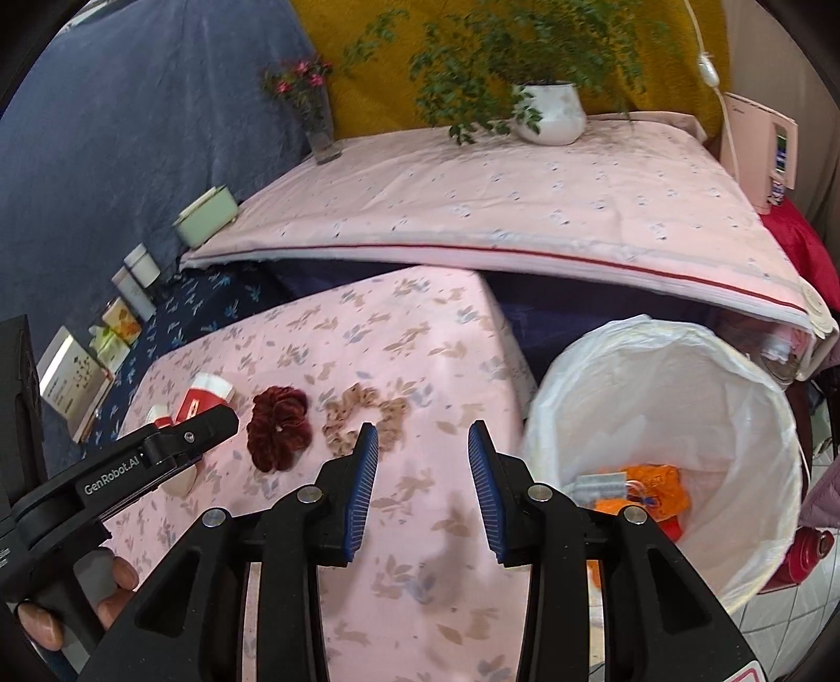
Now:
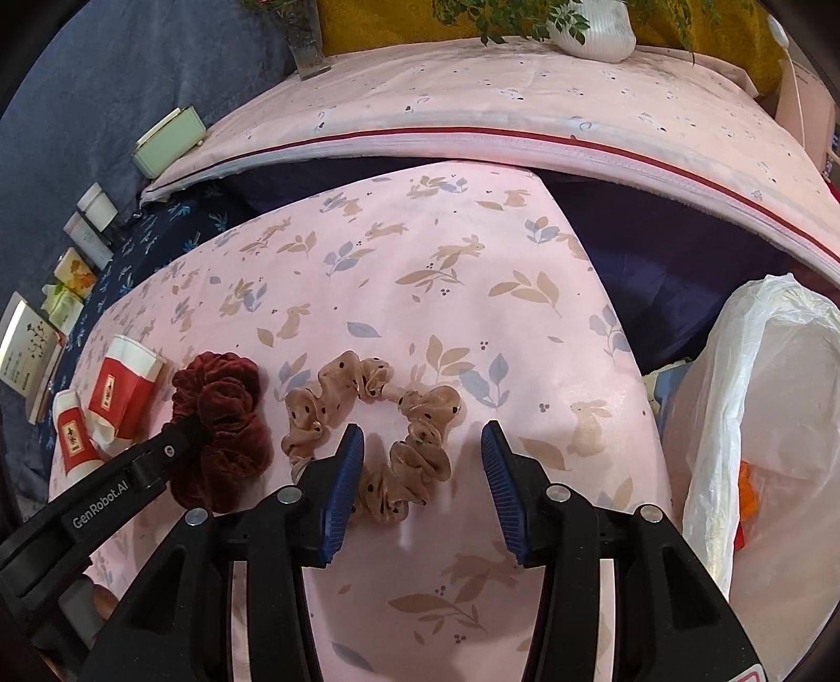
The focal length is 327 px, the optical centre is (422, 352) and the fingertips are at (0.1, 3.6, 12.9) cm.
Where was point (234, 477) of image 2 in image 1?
[293, 447]
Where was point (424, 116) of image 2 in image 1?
[404, 235]
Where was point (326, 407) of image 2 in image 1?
[345, 410]
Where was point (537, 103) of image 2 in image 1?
[478, 219]
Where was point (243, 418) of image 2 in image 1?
[300, 418]
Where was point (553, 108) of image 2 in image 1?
[487, 223]
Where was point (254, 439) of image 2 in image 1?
[305, 429]
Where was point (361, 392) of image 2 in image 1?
[362, 403]
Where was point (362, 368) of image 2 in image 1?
[363, 391]
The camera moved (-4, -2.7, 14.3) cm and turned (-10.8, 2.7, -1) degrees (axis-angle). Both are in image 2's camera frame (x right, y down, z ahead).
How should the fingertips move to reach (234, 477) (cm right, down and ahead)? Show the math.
In image 1: (293, 447)
Lens distortion: too large to triangulate
Depth ≈ 12.5 cm
Right of the camera ≈ -8.7 cm
Down from the camera ≈ 5.8 cm
Offset = (right, down, depth) − fingertips = (-8.7, 5.8, 12.5) − (0.1, 3.6, 12.9) = (-8.8, 2.2, -0.4) cm
If I closed now, would that point be between the fingertips? no
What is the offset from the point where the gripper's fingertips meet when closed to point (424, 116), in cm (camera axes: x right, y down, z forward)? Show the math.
In image 1: (404, 235)
Lens distortion: too large to triangulate
Depth ≈ 21.8 cm
Right of the camera ≈ 0.2 cm
Down from the camera ≈ -19.5 cm
Offset = (right, down, depth) − fingertips = (0.2, -19.5, 21.8) − (0.1, 3.6, 12.9) = (0.1, -23.1, 8.9) cm
If I closed now, would that point be between the fingertips? no
